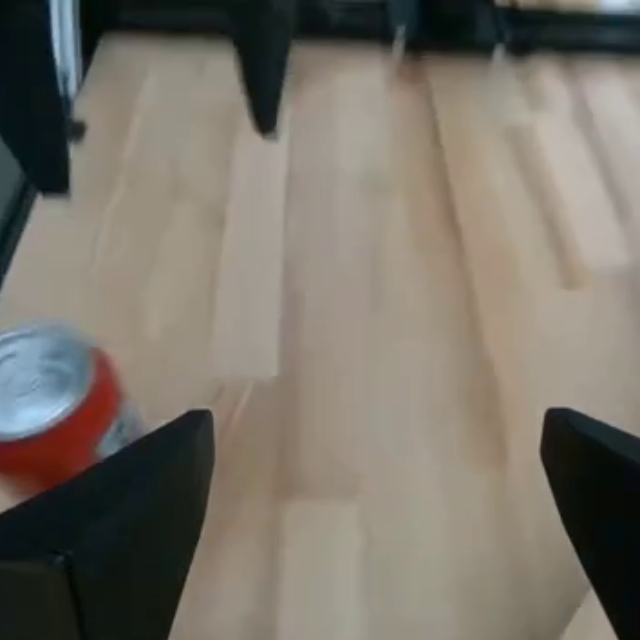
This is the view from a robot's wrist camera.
Counting pixel columns from the left edge, does the red can seen at x=42, y=414 come after the middle column? Answer: No.
For a person standing where the camera is and facing the same way, which hand, left or right, is farther from the red can seen at x=42, y=414? Answer: Right.
